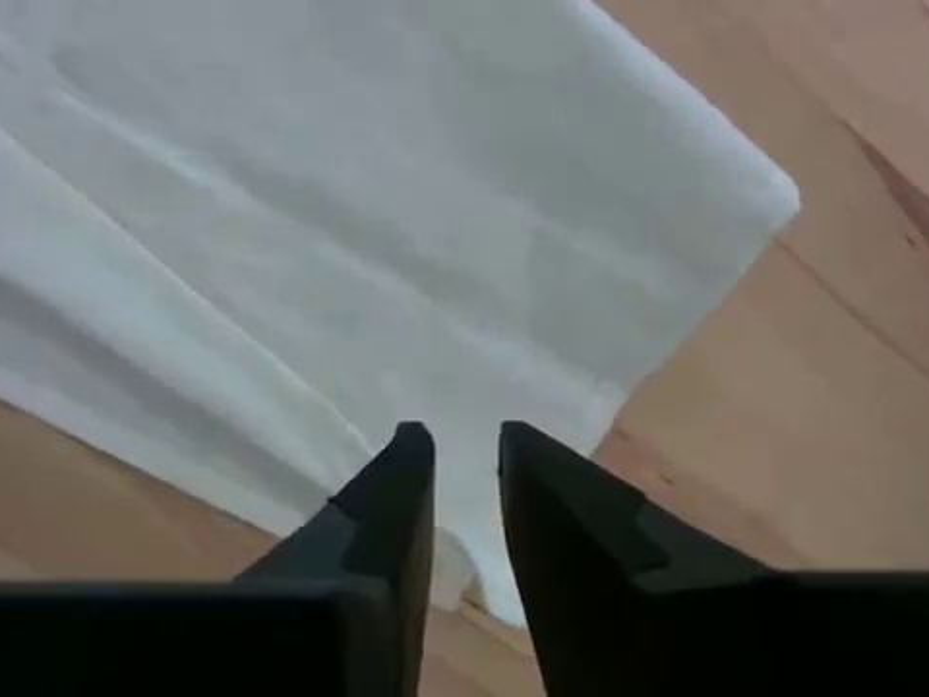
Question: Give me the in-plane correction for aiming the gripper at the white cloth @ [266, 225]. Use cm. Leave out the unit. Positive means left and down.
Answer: (6.8, -1.7)

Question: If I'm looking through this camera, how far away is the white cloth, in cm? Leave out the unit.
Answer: 22.5

